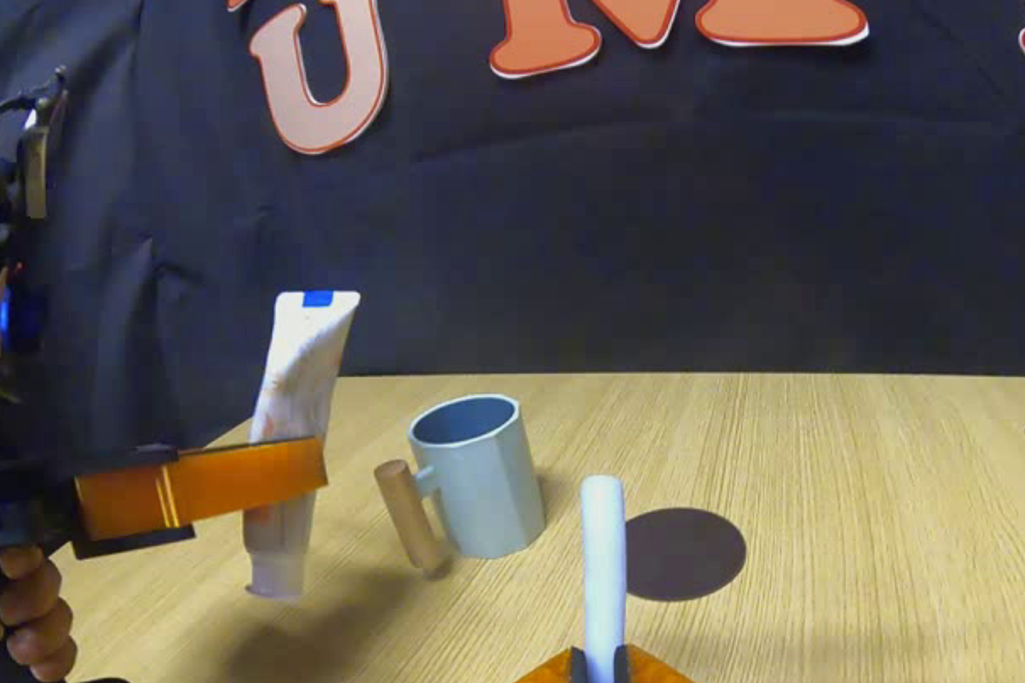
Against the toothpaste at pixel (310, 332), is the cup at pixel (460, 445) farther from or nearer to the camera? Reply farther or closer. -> Farther
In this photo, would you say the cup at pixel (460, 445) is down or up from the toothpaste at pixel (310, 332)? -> Down
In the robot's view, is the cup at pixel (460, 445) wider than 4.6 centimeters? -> Yes
